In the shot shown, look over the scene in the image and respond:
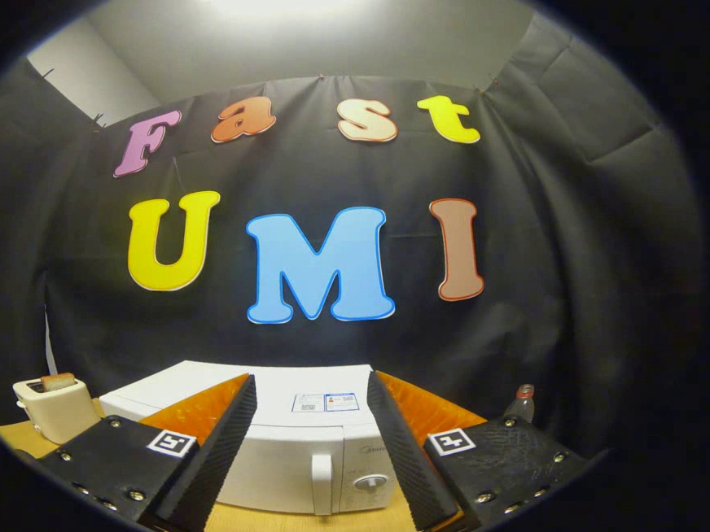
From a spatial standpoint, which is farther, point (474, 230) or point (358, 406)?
point (474, 230)

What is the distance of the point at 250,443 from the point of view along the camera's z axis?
0.202 m

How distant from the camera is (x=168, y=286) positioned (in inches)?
22.31

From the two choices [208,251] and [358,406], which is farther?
[208,251]

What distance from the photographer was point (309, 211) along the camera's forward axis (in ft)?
2.072

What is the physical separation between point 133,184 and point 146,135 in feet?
0.864

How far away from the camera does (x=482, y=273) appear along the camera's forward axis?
0.642 metres

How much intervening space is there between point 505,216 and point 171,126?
1158mm

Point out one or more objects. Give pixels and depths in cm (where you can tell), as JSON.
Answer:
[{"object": "wooden table", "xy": [292, 530]}, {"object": "round knob", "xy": [370, 481]}, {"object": "cream toaster", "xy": [55, 407]}, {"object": "white microwave", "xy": [284, 447], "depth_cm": 20.7}, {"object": "small bottle", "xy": [522, 403]}]

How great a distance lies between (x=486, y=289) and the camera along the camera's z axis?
2.086 feet

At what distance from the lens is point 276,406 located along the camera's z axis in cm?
29.4

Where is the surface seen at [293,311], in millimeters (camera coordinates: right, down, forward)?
(-138, 118, 587)

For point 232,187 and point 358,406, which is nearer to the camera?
point 358,406

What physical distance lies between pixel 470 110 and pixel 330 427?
113.6 centimetres

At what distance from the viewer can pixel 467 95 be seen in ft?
2.646

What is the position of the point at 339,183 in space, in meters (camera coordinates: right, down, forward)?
(-0.034, -0.242, 0.652)

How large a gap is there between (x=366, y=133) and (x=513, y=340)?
2.566 feet

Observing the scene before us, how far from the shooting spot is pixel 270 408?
0.285 m
